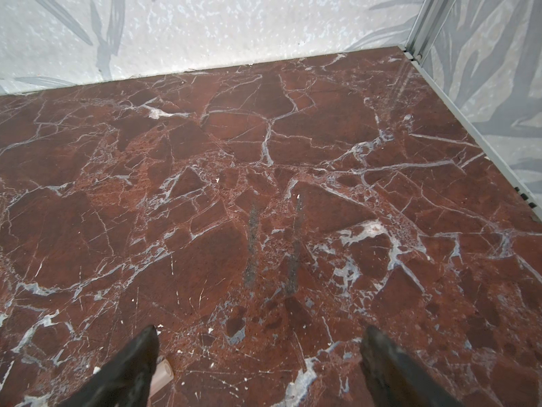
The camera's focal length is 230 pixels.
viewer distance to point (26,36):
35.6 cm
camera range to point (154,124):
33.7 cm
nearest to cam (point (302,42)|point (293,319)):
point (293,319)
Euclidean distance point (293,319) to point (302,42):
45.3 cm
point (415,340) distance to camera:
20.2 cm
